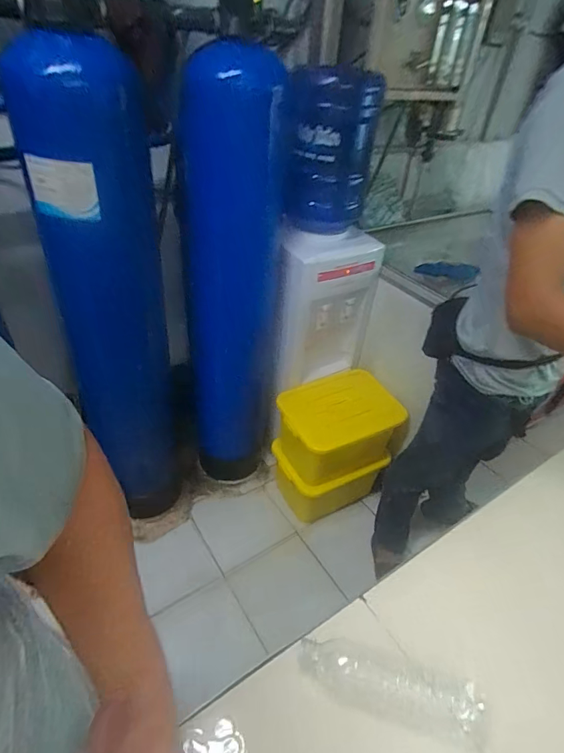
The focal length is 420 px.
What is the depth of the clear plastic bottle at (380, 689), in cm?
50.5
